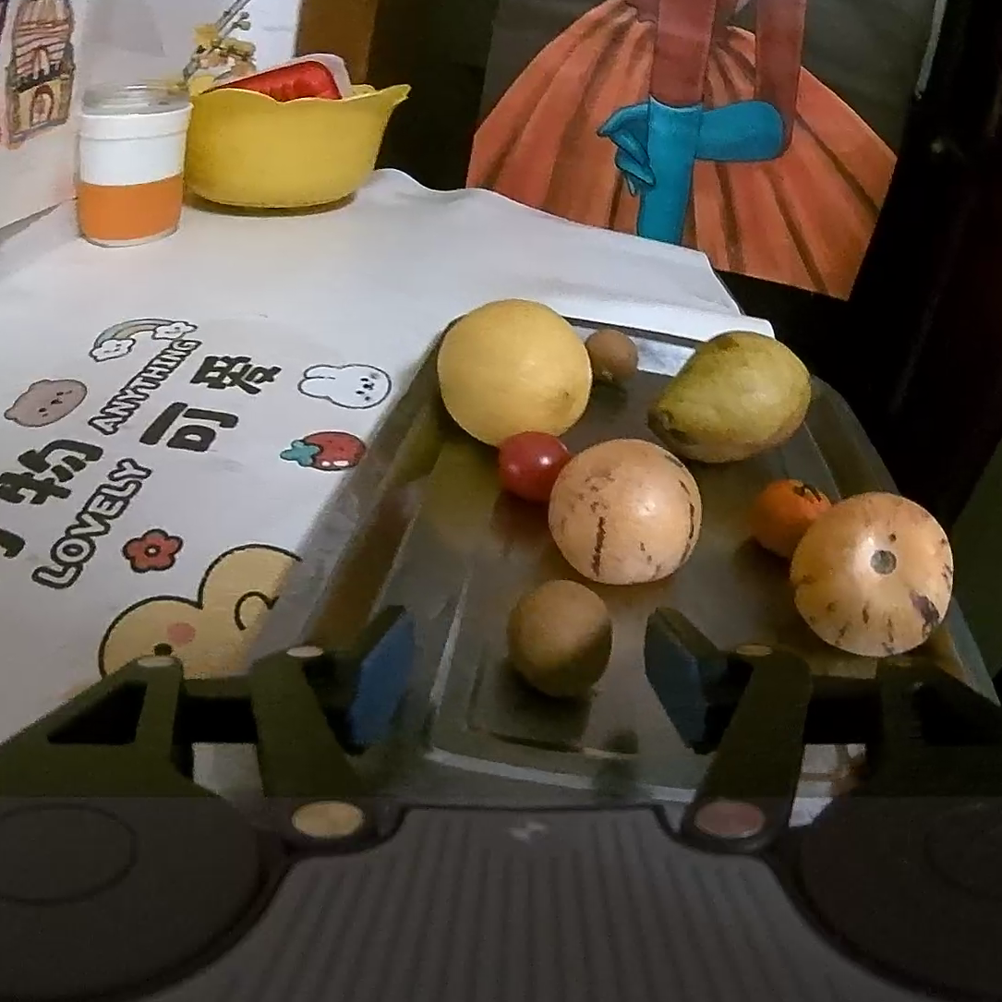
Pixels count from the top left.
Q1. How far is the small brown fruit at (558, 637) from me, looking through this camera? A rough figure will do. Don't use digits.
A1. Sixteen centimetres.

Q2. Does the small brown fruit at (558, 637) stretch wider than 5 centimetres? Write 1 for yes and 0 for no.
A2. 0

